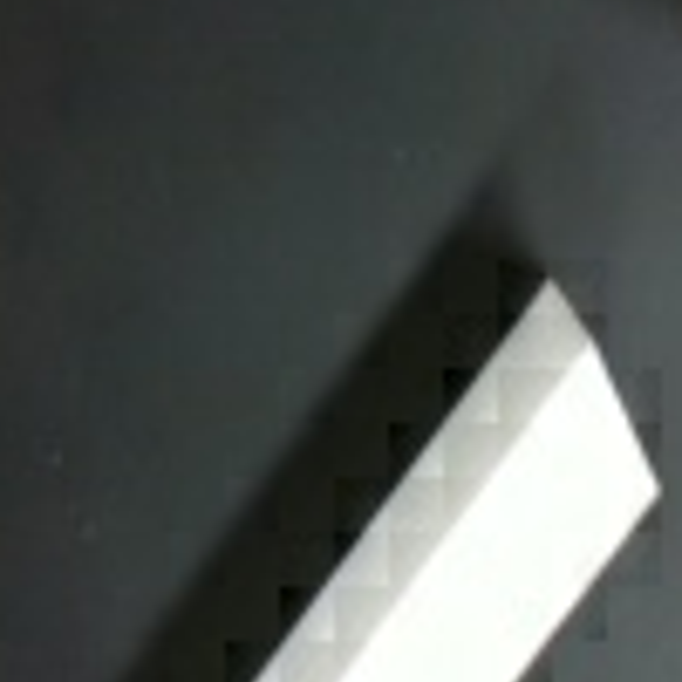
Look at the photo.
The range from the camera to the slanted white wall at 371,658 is 20 centimeters.
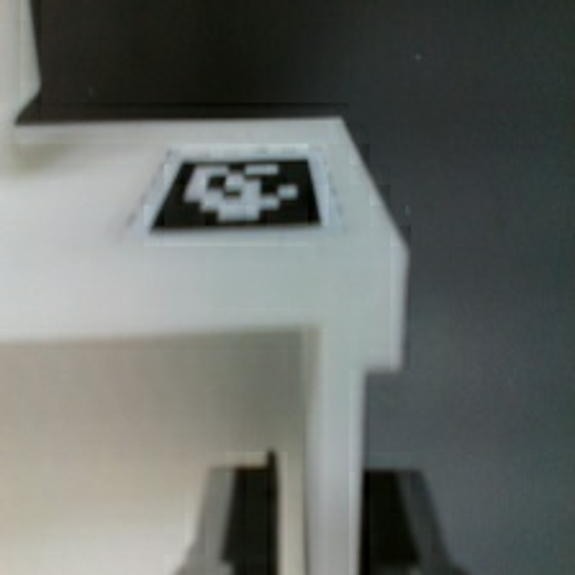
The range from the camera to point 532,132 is 14 centimeters.
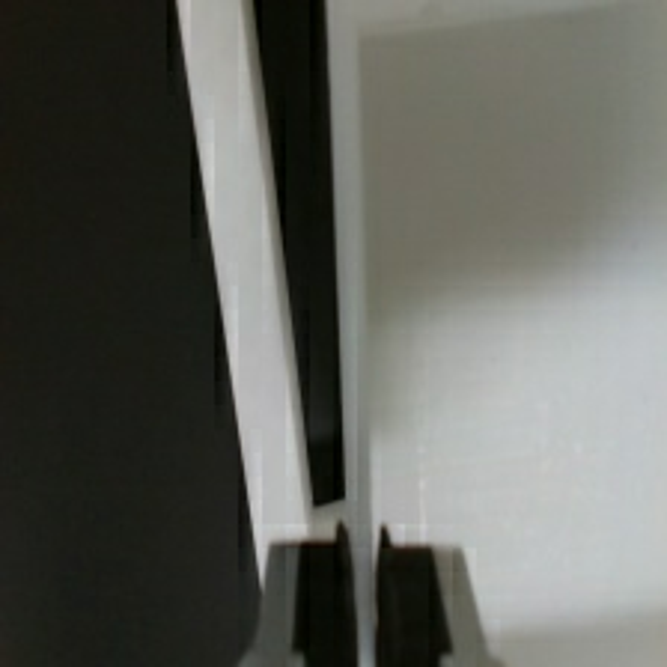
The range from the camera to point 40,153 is 18 centimeters.
